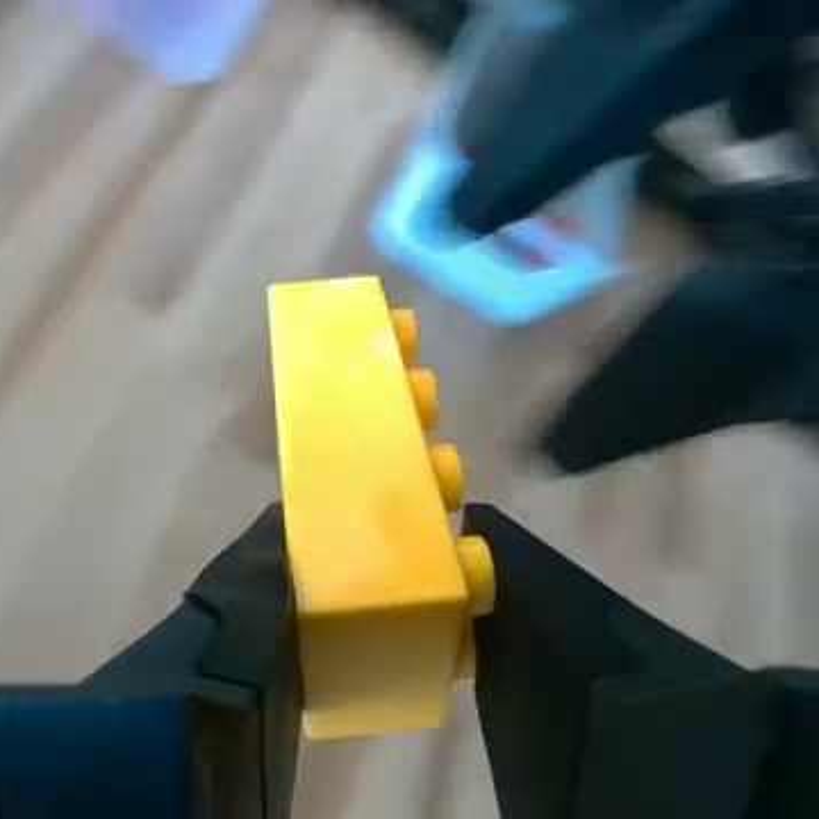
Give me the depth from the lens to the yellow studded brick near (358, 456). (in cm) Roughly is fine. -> about 10 cm
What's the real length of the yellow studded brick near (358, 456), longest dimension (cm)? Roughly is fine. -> about 7 cm
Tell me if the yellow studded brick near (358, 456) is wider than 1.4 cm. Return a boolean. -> true
